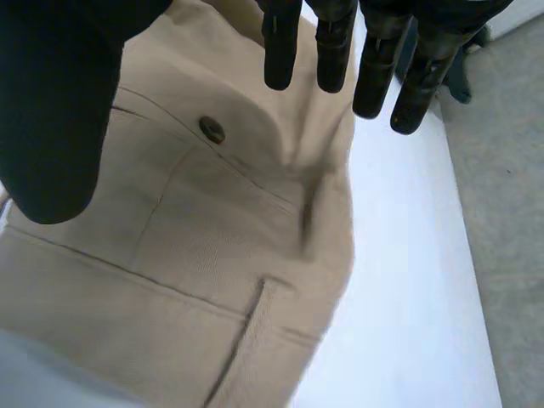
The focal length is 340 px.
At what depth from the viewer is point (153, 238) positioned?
20.7cm

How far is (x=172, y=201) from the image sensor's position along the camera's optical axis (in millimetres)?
197

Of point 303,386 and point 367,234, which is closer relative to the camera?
point 303,386

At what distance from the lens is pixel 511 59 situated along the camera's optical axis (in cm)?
76.9

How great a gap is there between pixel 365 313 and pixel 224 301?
7.03 inches

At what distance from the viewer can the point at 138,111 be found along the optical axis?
8.99 inches

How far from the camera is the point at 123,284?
7.49 inches

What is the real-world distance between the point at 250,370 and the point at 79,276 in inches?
5.06

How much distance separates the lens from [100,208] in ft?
0.642

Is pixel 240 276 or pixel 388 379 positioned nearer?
pixel 240 276

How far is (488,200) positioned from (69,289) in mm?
765

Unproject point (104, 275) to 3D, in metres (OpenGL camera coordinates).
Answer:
(-0.091, -0.041, -0.185)

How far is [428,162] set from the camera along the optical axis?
2.106 feet

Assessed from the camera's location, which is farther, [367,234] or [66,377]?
[367,234]

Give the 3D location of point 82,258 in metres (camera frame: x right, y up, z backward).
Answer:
(-0.101, -0.031, -0.180)

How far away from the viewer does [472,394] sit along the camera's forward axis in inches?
18.68

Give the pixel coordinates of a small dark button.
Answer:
(211, 129)

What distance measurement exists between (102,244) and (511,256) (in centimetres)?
70.5
